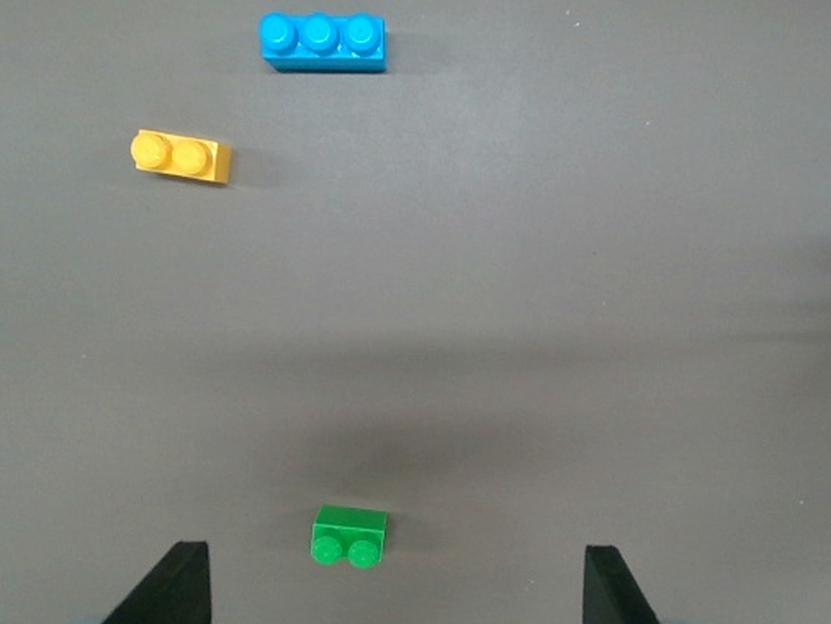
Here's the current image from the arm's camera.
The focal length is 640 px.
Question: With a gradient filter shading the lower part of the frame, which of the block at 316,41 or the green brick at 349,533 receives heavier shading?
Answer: the green brick

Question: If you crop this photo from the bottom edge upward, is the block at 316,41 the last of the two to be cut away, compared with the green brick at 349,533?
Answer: yes

